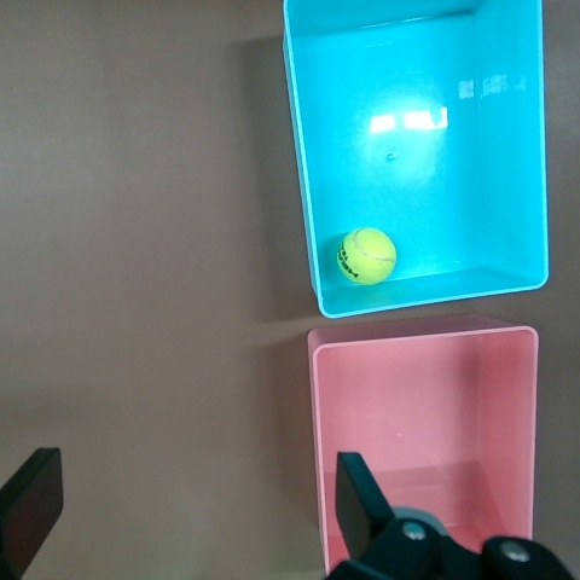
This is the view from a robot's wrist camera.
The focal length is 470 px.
left or right: which way should the blue bin at column 417, row 93 move to be centred horizontally in the shot?
A. right B. left
Answer:
B.
Quick check: is the yellow-green tennis ball less than 3 centimetres wide?
A. No B. Yes
Answer:
A.
If the yellow-green tennis ball were slid to the blue bin at column 417, row 93, which way would it move in the image, down or up?
A. down B. up
Answer:
B.
